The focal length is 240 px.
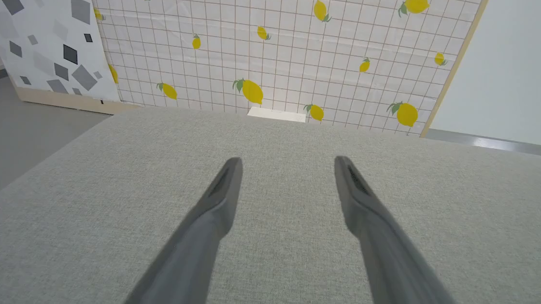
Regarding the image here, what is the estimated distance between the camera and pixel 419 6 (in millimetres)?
656

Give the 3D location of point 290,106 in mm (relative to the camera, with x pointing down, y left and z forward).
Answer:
(-174, -76, 898)

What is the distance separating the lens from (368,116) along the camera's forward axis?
2.855ft

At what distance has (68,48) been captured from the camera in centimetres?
88.8

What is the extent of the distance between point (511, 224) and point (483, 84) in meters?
0.98

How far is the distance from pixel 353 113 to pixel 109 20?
3.041 feet

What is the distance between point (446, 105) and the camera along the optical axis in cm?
97.6

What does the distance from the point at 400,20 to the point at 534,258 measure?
0.71m

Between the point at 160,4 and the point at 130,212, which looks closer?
the point at 130,212

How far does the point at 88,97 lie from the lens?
1011 millimetres

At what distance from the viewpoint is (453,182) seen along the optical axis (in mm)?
282

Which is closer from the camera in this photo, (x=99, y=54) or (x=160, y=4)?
(x=160, y=4)

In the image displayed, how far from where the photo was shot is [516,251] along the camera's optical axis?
0.664 feet

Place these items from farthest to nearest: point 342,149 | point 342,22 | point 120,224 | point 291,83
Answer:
point 291,83 > point 342,22 > point 342,149 > point 120,224

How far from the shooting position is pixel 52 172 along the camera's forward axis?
0.885 ft

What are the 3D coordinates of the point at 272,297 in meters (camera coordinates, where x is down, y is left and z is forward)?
(0.103, -0.001, 0.166)

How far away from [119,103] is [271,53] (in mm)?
685

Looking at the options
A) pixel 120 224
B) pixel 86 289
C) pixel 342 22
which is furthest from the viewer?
pixel 342 22

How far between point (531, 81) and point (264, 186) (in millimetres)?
1273

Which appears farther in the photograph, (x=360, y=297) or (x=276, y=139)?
(x=276, y=139)

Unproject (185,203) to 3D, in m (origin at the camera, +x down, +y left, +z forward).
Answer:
(0.050, 0.082, 0.232)

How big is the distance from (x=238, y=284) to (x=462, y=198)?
261mm

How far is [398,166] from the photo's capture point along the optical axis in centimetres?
30.2
